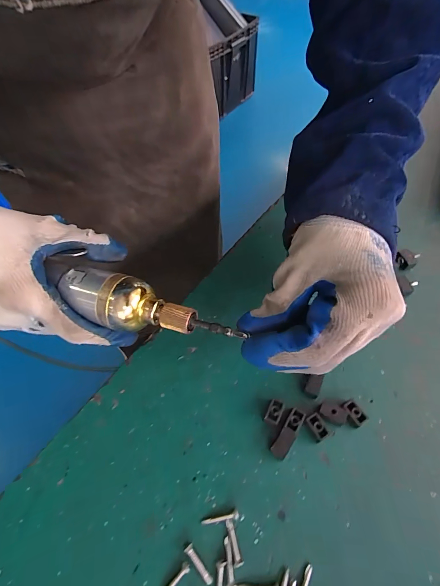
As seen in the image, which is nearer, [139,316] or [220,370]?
[139,316]

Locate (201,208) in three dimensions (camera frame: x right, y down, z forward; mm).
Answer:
(-31, -143, 518)

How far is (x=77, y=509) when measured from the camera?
21.2 centimetres

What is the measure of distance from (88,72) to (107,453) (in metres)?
0.311

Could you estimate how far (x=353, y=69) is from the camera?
218 millimetres

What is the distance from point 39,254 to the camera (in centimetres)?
21.6

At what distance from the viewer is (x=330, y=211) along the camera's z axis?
0.183 m

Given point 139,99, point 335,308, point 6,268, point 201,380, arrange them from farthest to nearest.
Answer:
point 139,99 → point 201,380 → point 6,268 → point 335,308

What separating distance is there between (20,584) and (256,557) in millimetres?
147

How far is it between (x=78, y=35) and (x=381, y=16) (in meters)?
0.199

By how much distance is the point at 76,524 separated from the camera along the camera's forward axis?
20.7 cm

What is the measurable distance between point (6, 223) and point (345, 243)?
0.221 m

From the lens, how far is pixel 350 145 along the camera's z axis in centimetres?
18.7

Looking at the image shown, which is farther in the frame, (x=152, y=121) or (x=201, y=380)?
(x=152, y=121)

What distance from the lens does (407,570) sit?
0.194 meters

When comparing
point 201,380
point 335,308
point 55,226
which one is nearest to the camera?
point 335,308

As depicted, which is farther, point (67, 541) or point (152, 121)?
point (152, 121)

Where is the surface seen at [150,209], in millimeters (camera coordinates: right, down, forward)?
(-110, -132, 490)

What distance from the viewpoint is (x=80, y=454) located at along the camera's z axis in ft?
0.749

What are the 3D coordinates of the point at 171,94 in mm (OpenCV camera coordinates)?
(-55, -228, 353)

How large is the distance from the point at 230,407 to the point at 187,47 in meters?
0.380

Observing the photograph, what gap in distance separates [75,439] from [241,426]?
4.97 inches

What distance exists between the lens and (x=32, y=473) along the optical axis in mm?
221
